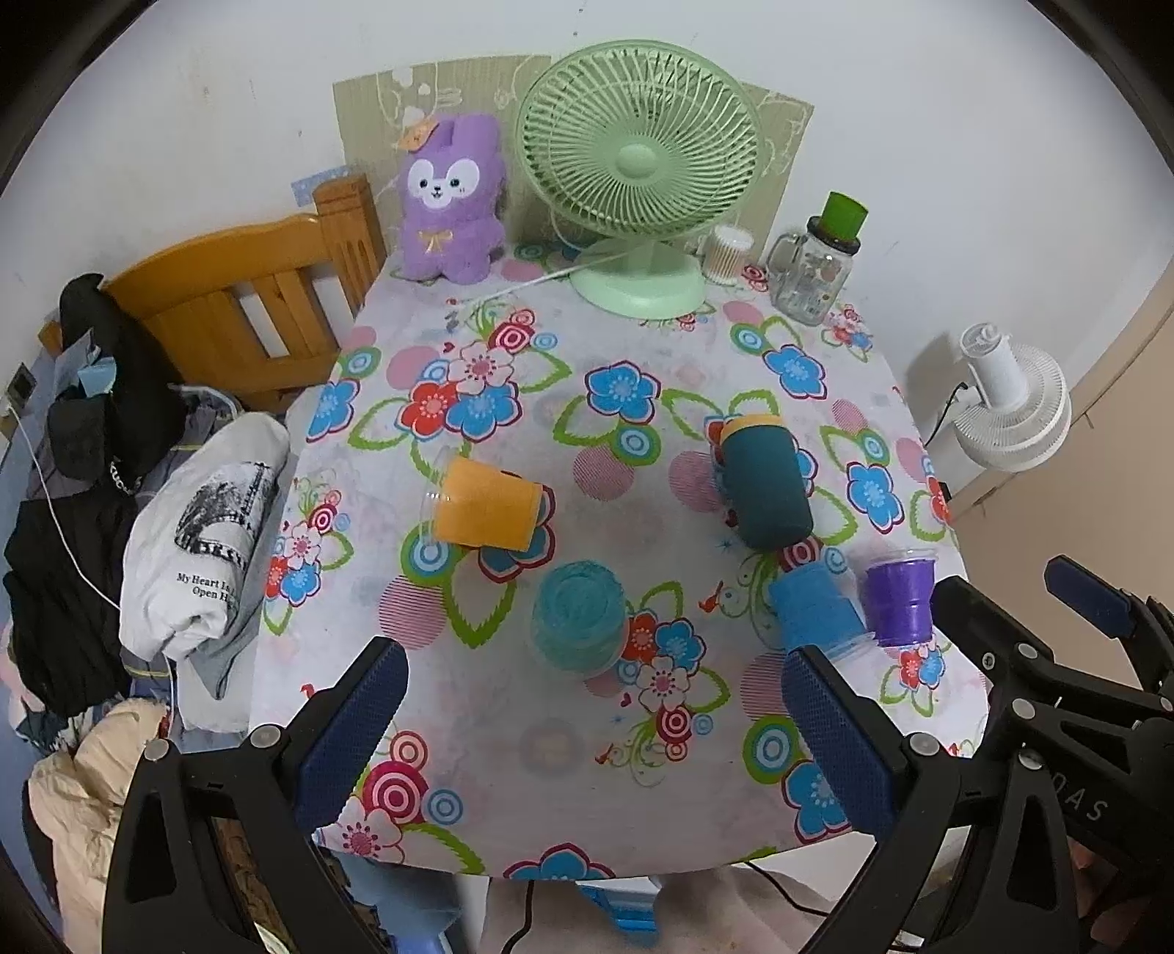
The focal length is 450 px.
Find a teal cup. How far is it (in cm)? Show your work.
Position in the image: (580, 617)
Opposite edges: (532, 613), (625, 621)
Size in the image = sqrt((625 - 532)^2 + (621 - 613)^2) = 93 px
Actual size: about 5.5 cm
Distance = focal length * actual size / size in the image = 450 * 5.5 / 93 = 26.6 cm
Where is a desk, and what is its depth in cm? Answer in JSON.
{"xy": [514, 353], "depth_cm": 45.6}
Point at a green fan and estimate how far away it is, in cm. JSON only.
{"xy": [639, 169], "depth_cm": 29.4}
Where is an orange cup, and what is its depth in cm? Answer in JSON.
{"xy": [489, 503], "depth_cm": 31.2}
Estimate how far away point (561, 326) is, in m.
0.479
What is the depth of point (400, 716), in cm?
29.1
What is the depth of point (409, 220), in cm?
43.2
